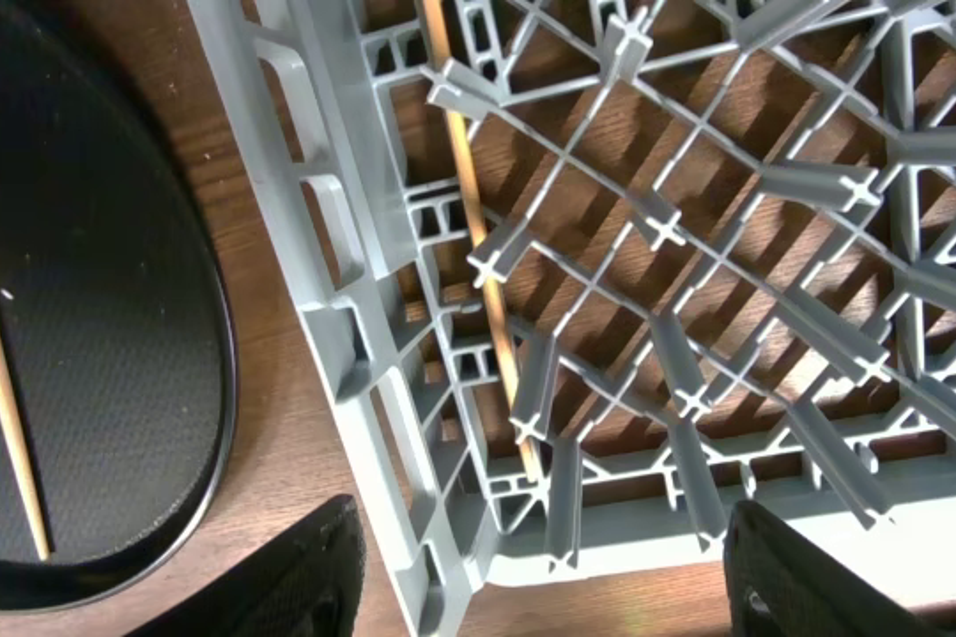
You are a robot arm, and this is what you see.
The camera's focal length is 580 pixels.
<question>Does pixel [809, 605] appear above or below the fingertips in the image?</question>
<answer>below</answer>
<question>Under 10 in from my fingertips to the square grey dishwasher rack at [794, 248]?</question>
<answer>yes</answer>
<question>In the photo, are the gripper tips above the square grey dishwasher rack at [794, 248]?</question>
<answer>no</answer>
